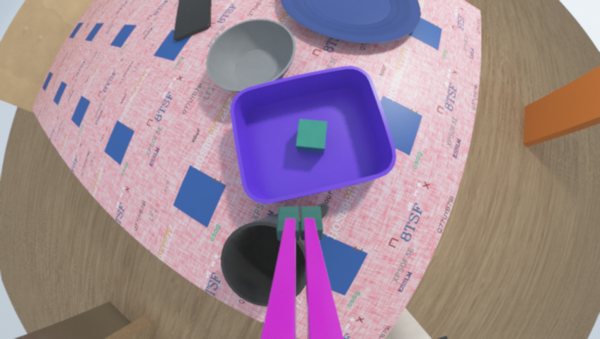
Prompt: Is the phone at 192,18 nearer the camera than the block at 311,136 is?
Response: no

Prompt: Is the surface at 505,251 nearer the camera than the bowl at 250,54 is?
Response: no

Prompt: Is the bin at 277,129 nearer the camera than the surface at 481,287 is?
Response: yes

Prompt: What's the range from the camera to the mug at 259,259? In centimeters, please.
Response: 25.8

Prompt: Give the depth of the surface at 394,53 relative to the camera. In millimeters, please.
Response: 287

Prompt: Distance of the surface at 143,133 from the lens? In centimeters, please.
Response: 29.6

